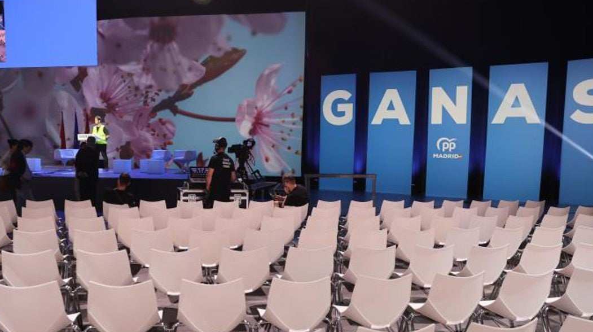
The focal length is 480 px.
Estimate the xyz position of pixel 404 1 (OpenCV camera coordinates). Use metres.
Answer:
(2.68, -4.10, 12.16)

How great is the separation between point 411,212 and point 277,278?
4223 mm

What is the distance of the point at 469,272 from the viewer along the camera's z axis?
14.2 feet

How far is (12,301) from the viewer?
9.88ft

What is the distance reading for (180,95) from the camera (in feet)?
46.7

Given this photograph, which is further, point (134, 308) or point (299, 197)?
point (299, 197)

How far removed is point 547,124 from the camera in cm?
1119

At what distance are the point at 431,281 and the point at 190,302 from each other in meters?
2.29

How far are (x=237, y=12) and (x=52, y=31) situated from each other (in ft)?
17.2

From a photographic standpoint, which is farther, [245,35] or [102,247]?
[245,35]

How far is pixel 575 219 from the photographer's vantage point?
682 centimetres

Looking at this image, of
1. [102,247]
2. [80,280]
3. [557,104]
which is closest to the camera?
[80,280]

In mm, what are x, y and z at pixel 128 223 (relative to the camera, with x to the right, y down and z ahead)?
(-1920, 656, 5452)

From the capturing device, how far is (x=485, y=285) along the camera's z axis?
202 inches

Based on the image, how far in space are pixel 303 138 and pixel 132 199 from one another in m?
7.16

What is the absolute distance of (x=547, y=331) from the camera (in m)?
3.86

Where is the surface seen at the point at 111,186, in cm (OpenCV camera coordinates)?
(-390, 42, 1005)

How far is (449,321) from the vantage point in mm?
3601

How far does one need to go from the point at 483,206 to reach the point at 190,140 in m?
9.14

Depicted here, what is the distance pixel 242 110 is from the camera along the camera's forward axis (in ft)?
46.2

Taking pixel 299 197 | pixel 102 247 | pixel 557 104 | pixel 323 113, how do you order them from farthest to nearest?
pixel 323 113, pixel 557 104, pixel 299 197, pixel 102 247

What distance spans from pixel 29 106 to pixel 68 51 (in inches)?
105
